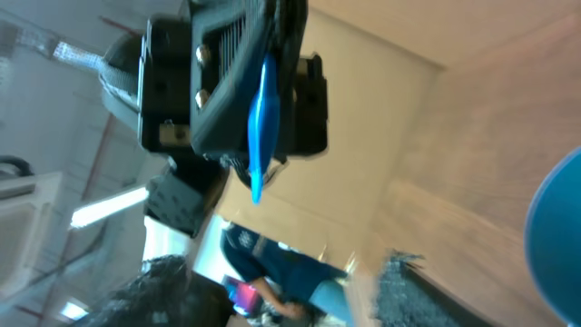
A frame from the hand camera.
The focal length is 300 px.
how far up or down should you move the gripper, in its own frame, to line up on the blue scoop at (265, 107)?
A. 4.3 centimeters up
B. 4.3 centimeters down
A.
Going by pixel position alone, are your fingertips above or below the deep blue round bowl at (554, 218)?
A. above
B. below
B.
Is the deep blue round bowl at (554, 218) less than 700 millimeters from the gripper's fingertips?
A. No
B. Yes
B.
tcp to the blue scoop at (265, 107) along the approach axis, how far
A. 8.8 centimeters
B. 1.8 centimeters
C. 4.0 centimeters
C.
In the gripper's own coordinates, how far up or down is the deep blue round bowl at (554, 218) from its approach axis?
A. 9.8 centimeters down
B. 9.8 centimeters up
A.
